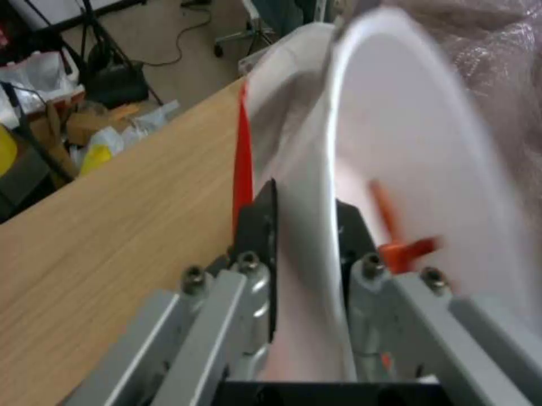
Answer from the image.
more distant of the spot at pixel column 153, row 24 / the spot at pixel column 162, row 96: spot at pixel column 153, row 24
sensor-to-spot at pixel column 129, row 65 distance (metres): 1.61
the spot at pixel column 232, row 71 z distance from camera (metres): 1.91
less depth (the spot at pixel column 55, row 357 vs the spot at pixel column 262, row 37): spot at pixel column 55, row 357
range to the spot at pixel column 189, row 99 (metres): 1.74
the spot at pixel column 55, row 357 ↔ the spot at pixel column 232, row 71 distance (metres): 1.77
